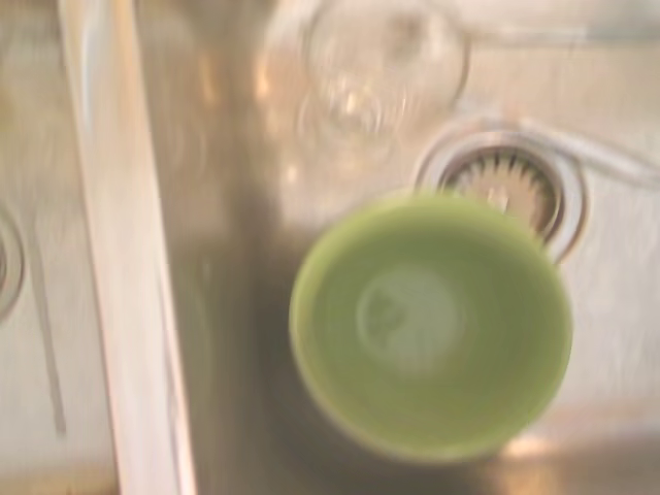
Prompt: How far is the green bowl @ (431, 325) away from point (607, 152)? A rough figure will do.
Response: The actual distance between the green bowl @ (431, 325) and point (607, 152) is close to 16 centimeters.

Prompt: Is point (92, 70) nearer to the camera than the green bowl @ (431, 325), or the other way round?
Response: Between the green bowl @ (431, 325) and point (92, 70), the lens is nearest to point (92, 70).

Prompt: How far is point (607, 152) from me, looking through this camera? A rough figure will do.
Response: The picture puts point (607, 152) at a depth of 40 centimeters.

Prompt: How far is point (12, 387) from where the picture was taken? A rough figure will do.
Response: Point (12, 387) lies at roughly 41 centimeters from the camera.

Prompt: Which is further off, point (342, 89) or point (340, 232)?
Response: Between point (342, 89) and point (340, 232), the more distant from the lens is point (342, 89).

